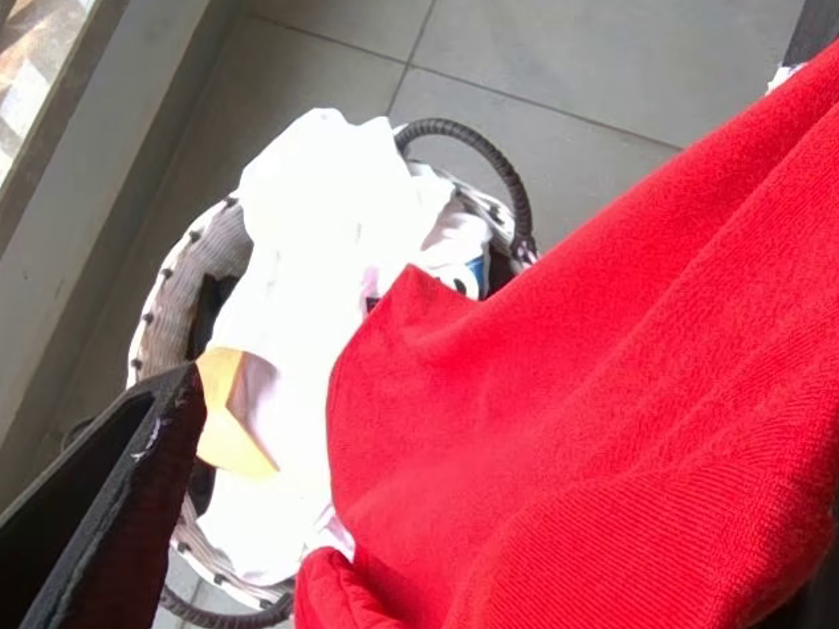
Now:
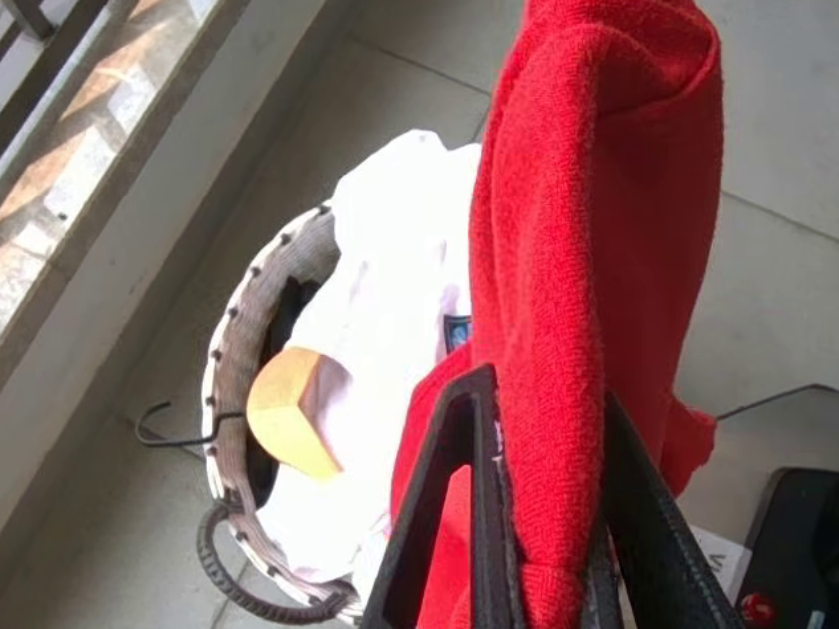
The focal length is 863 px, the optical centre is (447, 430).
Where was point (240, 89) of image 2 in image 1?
[139, 81]
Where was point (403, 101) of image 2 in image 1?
[310, 77]
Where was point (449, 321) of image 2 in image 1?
[371, 303]
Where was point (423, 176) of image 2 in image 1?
[333, 155]
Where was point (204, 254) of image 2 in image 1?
[125, 257]
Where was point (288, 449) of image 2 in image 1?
[220, 453]
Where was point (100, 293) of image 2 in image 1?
[15, 310]
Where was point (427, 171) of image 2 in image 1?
[337, 149]
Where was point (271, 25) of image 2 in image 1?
[163, 11]
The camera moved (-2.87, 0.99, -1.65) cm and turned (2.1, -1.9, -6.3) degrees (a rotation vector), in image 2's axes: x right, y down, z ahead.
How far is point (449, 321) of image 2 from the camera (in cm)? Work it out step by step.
Same point in image 1: (371, 303)
Lens distortion: small
With the camera's turn undone = (371, 303) rotated by (-2.1, 1.9, 6.3) degrees = (413, 329)
Parallax in x = 413 - 449 = -36 px
Pixels from centre = 413 - 447 = -34 px
Depth = (focal length * move right - pixels from centre * move ahead) / parallax = (863 * (-2.87) - (-34) * (-1.65)) / (-36) = (-2476.81 - 56.1) / (-36) = -2532.91 / (-36) = 70.4 cm
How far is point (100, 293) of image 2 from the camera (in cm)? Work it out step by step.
Same point in image 1: (15, 310)
Lens distortion: small
With the camera's turn undone = (15, 310) rotated by (-2.1, 1.9, 6.3) degrees = (66, 300)
Parallax in x = 66 - 100 = -34 px
Pixels from centre = 66 - 447 = -381 px
Depth = (focal length * move right - pixels from centre * move ahead) / parallax = (863 * (-2.87) - (-381) * (-1.65)) / (-34) = (-2476.81 - 628.65) / (-34) = -3105.46 / (-34) = 91.3 cm
